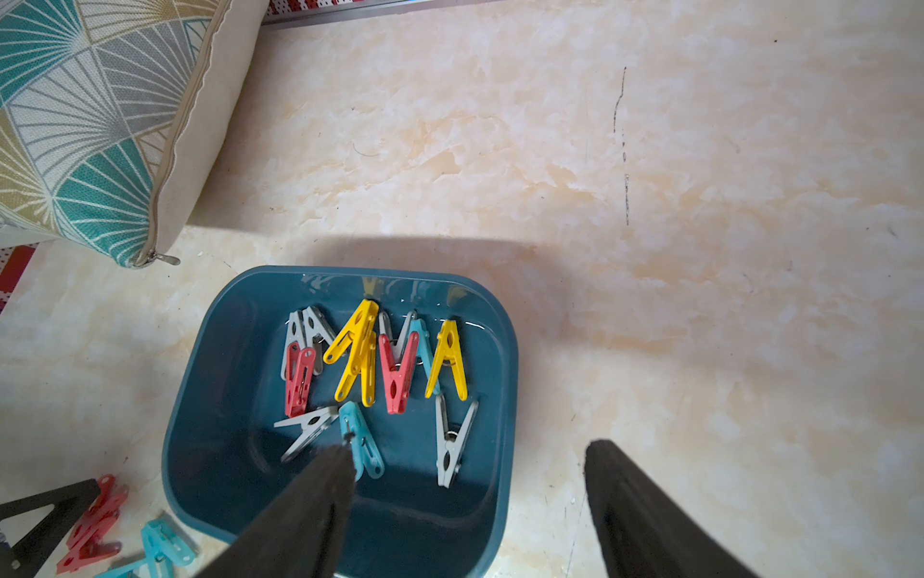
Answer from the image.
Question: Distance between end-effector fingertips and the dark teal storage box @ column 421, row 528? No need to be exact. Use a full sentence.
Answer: The dark teal storage box @ column 421, row 528 sits 6 inches from the gripper's fingertips.

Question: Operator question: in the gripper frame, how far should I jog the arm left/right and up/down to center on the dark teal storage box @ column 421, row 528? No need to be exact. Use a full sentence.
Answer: The in-plane displacement from the gripper axis to the dark teal storage box @ column 421, row 528 amounts to 1 inch to the left and 6 inches down.

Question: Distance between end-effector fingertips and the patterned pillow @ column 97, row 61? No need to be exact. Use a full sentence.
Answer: The patterned pillow @ column 97, row 61 sits 16 inches from the gripper's fingertips.

